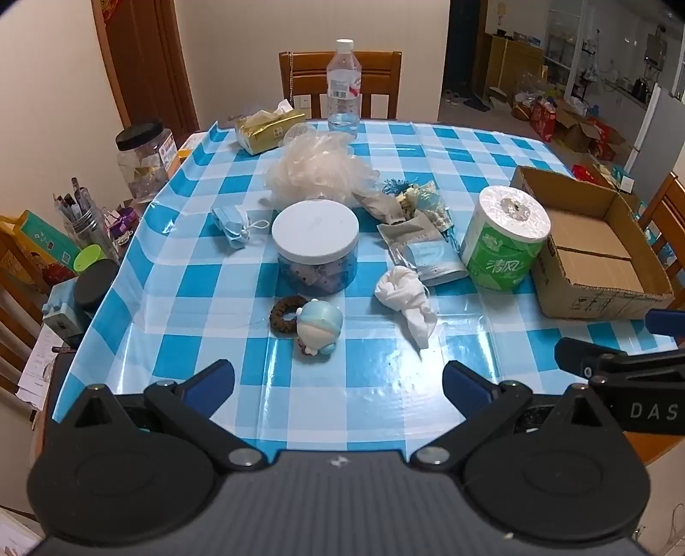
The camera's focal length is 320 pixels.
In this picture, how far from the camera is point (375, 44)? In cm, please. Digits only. 165.2
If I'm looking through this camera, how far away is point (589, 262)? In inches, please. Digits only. 15.7
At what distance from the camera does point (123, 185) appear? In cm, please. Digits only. 125.3
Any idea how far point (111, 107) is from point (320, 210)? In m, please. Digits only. 1.442
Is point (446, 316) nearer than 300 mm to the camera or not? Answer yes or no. No
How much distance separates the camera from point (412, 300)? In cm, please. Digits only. 34.7
